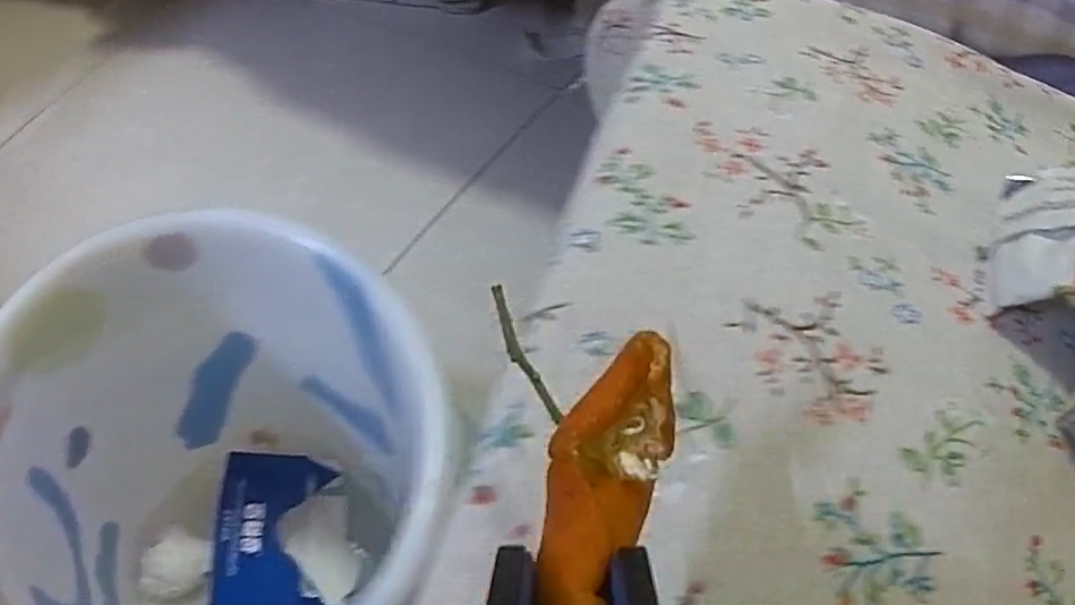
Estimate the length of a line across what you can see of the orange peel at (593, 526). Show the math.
True span ≈ 1.7 cm
Edge pixels: (544, 511), (638, 541)
Apparent span = √((638 - 544)² + (541 - 511)²) = 99 px
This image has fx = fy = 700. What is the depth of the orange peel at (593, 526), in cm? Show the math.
Distance from the camera = focal length × true span / apparent span = 700 × 1.7 / 99 = 12.0 cm
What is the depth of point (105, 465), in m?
0.275
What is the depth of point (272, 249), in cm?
23.7
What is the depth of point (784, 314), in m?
0.231
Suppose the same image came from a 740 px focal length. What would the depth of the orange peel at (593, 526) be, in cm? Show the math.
Distance from the camera = focal length × true span / apparent span = 740 × 1.7 / 99 = 12.7 cm
